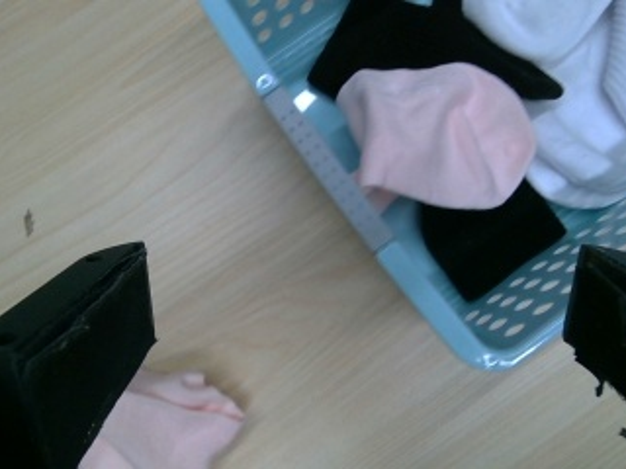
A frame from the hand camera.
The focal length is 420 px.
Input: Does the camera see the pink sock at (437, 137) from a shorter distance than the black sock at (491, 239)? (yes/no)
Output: yes
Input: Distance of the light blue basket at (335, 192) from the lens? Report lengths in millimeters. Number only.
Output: 170
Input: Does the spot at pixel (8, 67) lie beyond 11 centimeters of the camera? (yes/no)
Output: yes
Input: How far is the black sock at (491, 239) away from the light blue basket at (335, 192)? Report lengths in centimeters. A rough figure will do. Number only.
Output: 11
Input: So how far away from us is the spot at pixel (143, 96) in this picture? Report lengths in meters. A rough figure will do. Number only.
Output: 0.26
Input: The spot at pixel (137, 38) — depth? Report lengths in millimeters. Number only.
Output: 267
